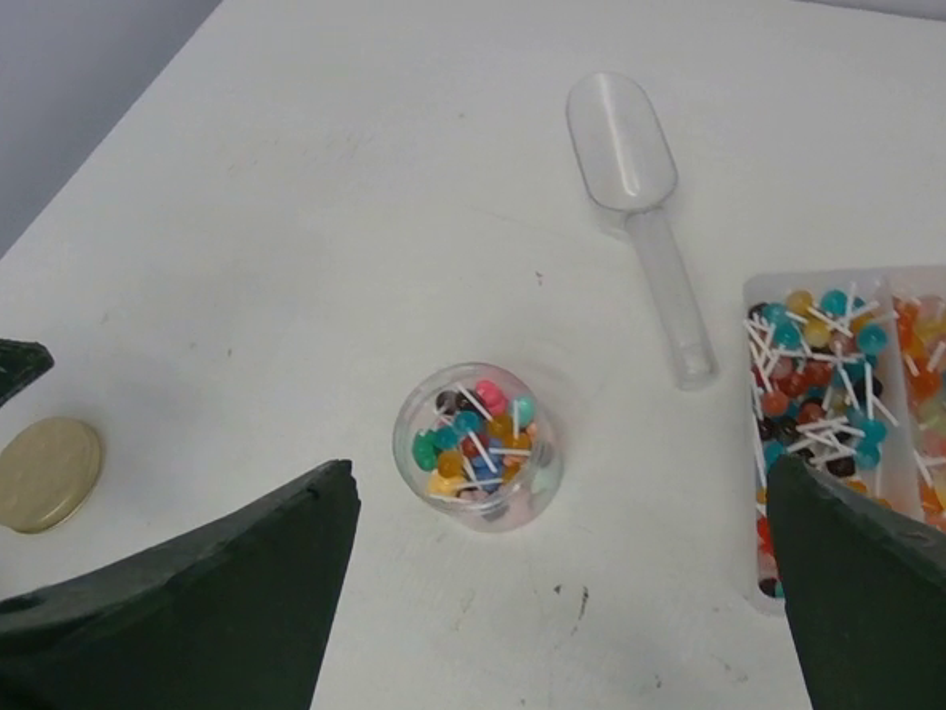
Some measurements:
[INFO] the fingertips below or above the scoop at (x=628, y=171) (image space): below
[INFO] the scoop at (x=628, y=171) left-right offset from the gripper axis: right 1.7 inches
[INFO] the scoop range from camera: 18.6 inches
